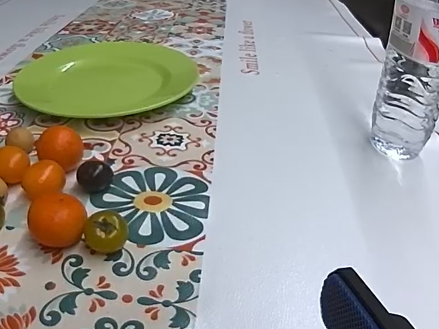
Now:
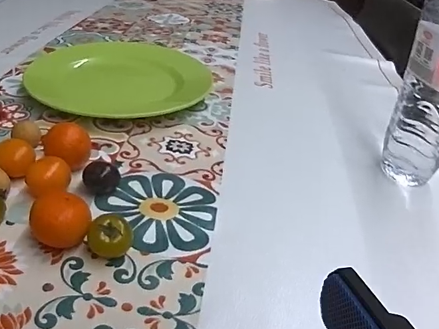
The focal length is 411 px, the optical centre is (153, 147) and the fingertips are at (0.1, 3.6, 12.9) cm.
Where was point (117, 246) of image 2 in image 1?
[113, 241]
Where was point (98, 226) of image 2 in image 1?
[93, 223]
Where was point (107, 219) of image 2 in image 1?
[102, 215]
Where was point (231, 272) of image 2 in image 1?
[227, 257]
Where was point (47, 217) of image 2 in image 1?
[43, 218]
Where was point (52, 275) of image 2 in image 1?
[53, 274]
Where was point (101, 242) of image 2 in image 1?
[98, 238]
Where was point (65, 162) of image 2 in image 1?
[58, 164]
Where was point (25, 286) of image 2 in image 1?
[28, 286]
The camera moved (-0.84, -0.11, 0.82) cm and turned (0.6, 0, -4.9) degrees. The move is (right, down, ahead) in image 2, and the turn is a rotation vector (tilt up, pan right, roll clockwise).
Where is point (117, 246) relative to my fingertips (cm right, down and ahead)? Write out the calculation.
In image 1: (113, 241)
Lens distortion: small
Without the rotation = (113, 241) rotated by (-0.6, 0, 4.9) degrees = (105, 242)
Disparity in x = 105 - 117 = -12 px
Pixels from centre = 105 - 153 = -48 px
Depth = (focal length * move right - pixels from centre * move ahead) / disparity = (411 * (-0.84) - (-48) * 0.82) / (-12) = (-345.24 - (-39.36)) / (-12) = -305.88 / (-12) = 25.5 cm
Right of the camera ~ -2.3 cm
Down from the camera ~ 6.3 cm
Offset = (right, down, depth) - fingertips = (-2.3, 6.3, 25.5) - (0.1, 3.6, 12.9) = (-2.4, 2.7, 12.6) cm
Between the fingers? no
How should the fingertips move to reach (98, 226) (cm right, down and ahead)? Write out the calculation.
In image 1: (93, 223)
Lens distortion: small
Without the rotation = (93, 223) rotated by (-0.6, 0, 4.9) degrees = (86, 222)
Disparity in x = 86 - 98 = -12 px
Pixels from centre = 86 - 153 = -67 px
Depth = (focal length * move right - pixels from centre * move ahead) / disparity = (411 * (-0.84) - (-67) * 0.82) / (-12) = (-345.24 - (-54.94)) / (-12) = -290.3 / (-12) = 24.2 cm
Right of the camera = (x - centre x) * depth / focal length = (98 - 153) * 24.2 / 411 = -3.2 cm
Down from the camera = (y - centre y) * depth / focal length = (226 - 147) * 24.2 / 411 = 4.7 cm
Offset = (right, down, depth) - fingertips = (-3.2, 4.7, 24.2) - (0.1, 3.6, 12.9) = (-3.3, 1.1, 11.3) cm
Between the fingers? no
